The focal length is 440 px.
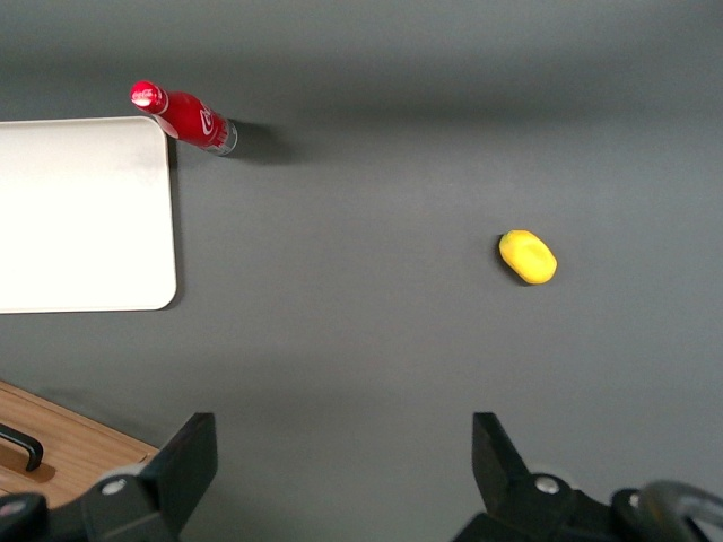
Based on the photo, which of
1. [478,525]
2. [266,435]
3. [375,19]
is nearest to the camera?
[478,525]

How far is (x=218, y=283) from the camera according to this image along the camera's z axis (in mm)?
617

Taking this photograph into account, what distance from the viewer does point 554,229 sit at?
1.973ft

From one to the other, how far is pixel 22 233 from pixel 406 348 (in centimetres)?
57.3

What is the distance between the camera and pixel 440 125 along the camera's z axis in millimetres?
591

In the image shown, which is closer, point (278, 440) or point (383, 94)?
point (383, 94)

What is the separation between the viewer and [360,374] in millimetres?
624

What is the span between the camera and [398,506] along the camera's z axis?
2.100 feet

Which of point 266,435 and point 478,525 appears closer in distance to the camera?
point 478,525

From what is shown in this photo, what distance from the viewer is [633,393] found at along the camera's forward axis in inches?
24.35

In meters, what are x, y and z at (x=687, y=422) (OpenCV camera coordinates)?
(0.462, 0.218, 0.621)

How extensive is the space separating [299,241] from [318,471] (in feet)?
1.113

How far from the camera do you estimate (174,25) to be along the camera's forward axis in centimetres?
58.7

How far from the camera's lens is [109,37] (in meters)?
0.590

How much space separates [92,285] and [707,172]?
2.880 ft

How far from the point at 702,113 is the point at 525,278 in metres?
0.332

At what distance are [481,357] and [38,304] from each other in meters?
0.643

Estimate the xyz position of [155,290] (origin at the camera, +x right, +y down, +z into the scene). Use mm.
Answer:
(-302, 28, 619)

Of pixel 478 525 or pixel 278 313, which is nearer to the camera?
pixel 478 525

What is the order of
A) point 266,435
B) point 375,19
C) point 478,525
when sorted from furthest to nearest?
point 266,435 → point 375,19 → point 478,525

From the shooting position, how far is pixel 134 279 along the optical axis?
619 mm

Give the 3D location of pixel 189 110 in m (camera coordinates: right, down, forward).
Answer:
(-0.194, -0.176, 0.472)

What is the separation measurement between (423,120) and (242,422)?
19.75 inches
